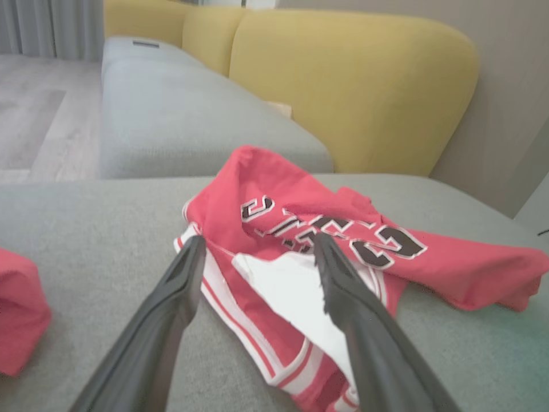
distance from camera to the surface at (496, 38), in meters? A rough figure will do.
about 0.74 m
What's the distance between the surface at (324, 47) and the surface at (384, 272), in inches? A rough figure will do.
about 32 in
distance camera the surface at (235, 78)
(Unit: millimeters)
about 1446 mm
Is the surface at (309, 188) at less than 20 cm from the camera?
no
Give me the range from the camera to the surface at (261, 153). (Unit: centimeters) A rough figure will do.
about 31 cm
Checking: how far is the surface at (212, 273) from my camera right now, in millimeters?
about 207 mm
